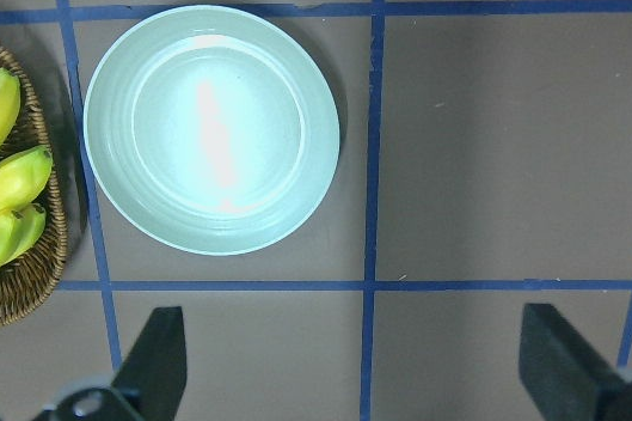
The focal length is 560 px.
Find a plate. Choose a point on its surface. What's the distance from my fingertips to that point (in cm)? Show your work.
Where the fingertips would meet: at (351, 316), depth ≈ 15.9 cm
Plate: at (213, 124), depth ≈ 44.3 cm
Ahead = object depth − fingertip depth = 44.3 − 15.9 = 28.4 cm
Right of the fingertips ≈ -9.0 cm
Down from the fingertips ≈ -8.2 cm
Distance = √(ahead² + right² + down²) = √(28.4² + (-9.0)² + (-8.2)²) = 30.9 cm
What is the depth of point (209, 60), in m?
0.425
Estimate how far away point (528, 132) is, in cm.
44.8
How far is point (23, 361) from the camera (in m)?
0.536
